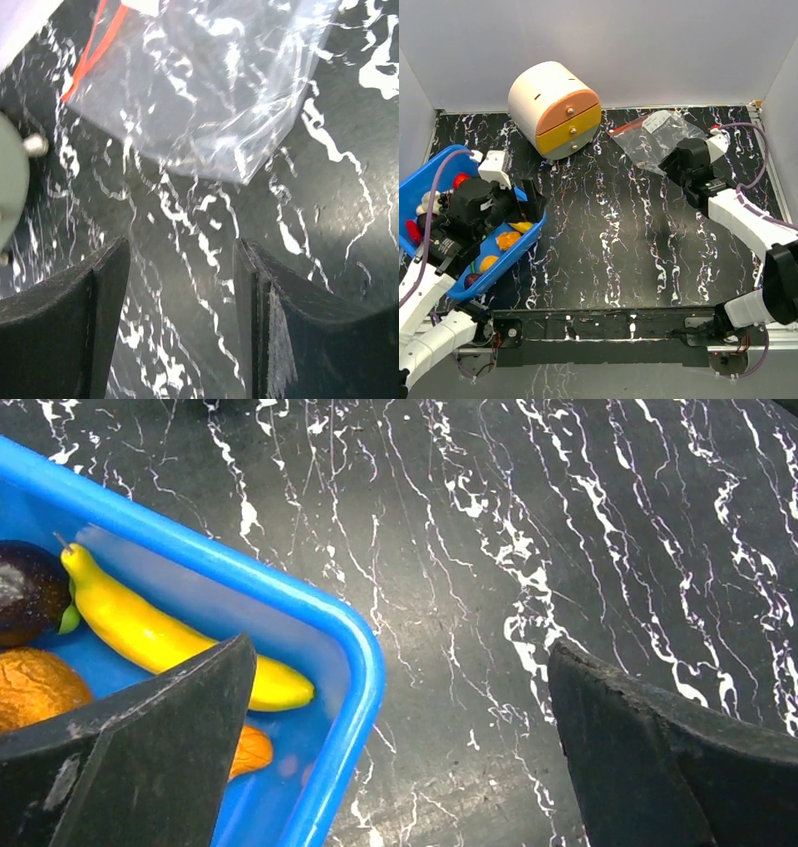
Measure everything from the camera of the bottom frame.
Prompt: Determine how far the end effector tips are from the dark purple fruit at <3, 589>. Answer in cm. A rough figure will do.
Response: Around 25 cm

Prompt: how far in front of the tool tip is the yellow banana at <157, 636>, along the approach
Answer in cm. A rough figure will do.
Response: Around 9 cm

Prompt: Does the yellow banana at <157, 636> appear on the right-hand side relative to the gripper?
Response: No

